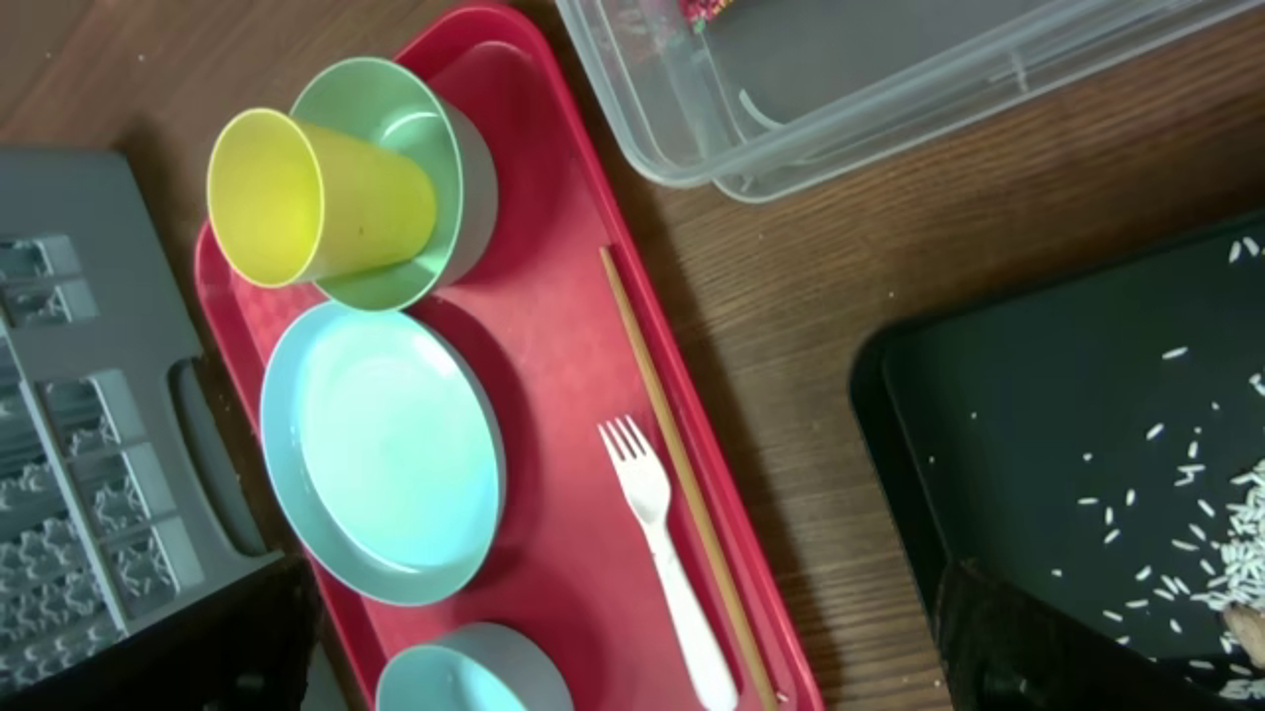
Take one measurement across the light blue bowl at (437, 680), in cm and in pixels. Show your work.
Real span ≈ 9.4 cm
Edges: (388, 666), (554, 666)
Span in pixels = 554 − 388 = 166 px
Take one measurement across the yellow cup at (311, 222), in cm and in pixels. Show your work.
Real span ≈ 7.1 cm
Edges: (291, 283), (341, 133)
Span in pixels = √((341 − 291)² + (283 − 133)²) = 158 px
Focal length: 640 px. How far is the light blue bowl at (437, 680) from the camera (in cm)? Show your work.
Depth = focal length × real span ÷ span in pixels = 640 × 9.4 ÷ 166 = 36.2 cm
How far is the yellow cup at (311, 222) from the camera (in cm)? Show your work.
Depth = focal length × real span ÷ span in pixels = 640 × 7.1 ÷ 158 = 28.8 cm
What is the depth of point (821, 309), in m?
0.27
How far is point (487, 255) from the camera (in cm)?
33.7
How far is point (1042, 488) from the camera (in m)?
0.25
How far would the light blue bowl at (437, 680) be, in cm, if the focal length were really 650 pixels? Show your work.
Depth = focal length × real span ÷ span in pixels = 650 × 9.4 ÷ 166 = 36.8 cm
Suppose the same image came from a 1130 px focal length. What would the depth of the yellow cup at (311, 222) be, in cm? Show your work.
Depth = focal length × real span ÷ span in pixels = 1130 × 7.1 ÷ 158 = 50.8 cm
